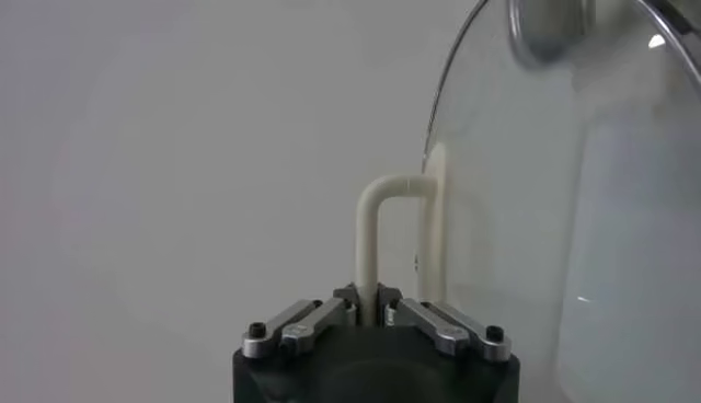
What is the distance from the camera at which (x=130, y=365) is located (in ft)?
2.11

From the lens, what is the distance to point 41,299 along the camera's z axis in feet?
2.10

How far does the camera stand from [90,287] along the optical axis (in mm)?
637

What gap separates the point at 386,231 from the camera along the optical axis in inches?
24.30

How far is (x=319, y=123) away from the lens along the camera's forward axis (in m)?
0.61

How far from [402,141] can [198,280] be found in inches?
16.85

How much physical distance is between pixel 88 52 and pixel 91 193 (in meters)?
0.24

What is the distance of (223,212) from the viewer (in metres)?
0.62

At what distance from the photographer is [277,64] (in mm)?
605

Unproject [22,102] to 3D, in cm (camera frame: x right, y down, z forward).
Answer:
(-57.0, -17.4, 61.7)

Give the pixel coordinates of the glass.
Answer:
(571, 220)

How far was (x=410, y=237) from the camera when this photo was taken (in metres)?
0.61

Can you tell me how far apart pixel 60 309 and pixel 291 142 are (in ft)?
1.69

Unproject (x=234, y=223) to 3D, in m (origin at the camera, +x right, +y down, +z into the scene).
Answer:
(-0.203, 0.036, 0.623)

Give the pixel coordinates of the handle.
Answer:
(370, 237)

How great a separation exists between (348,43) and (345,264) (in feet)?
1.22
